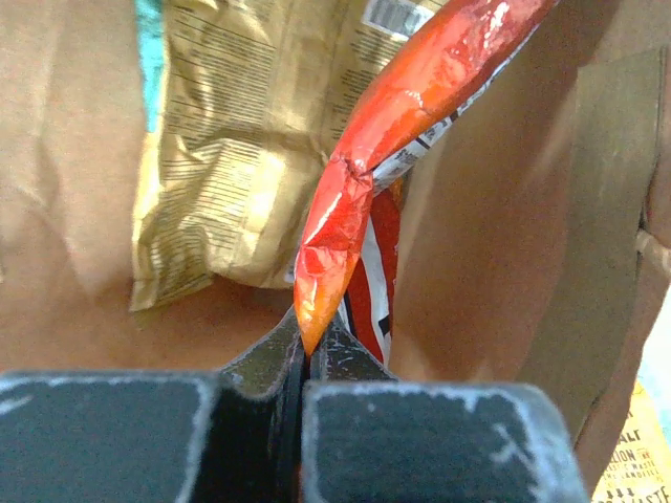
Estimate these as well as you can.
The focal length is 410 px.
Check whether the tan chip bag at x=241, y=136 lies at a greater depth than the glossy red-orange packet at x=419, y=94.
Yep
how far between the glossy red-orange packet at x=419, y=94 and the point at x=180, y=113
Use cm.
I get 18.1 centimeters.
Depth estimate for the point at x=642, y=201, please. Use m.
About 0.088 meters.
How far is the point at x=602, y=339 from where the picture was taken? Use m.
Close to 0.105 meters.
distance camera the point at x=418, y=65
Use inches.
3.5 inches, roughly.
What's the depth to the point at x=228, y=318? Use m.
The point at x=228, y=318 sits about 0.328 meters away.
